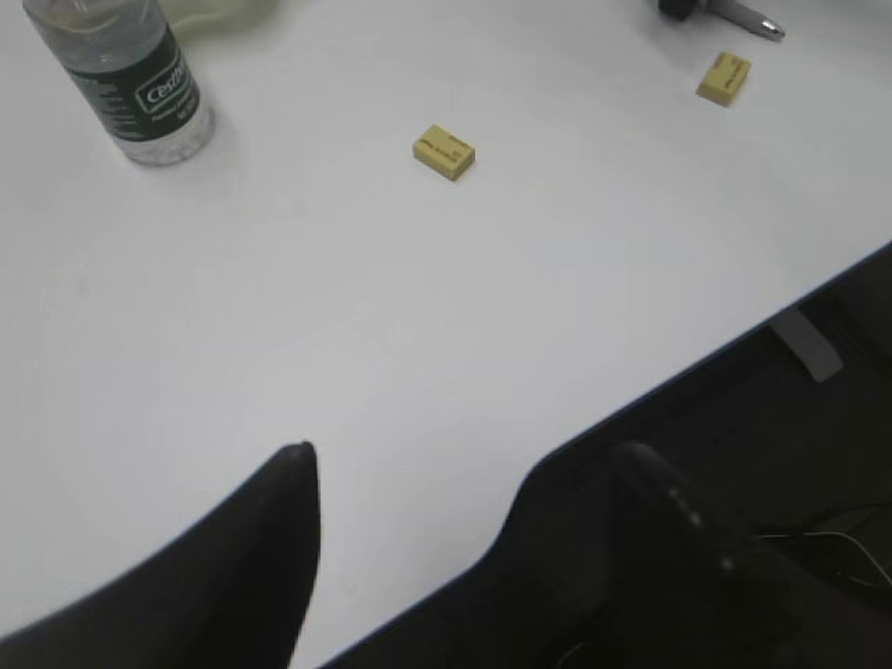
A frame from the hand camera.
(1) If the jaws kept going straight ahead, would they pass within 0.04m of the small yellow eraser block at pixel (438, 149)? (yes/no)
Solution: yes
(2) Before grasping the bottle at pixel (116, 48), what lateral and vertical alignment move is needed in m?
Solution: left: 0.166m, up: 0.074m
(3) Distance of the small yellow eraser block at pixel (438, 149) from the lens in m?
Solution: 0.402m
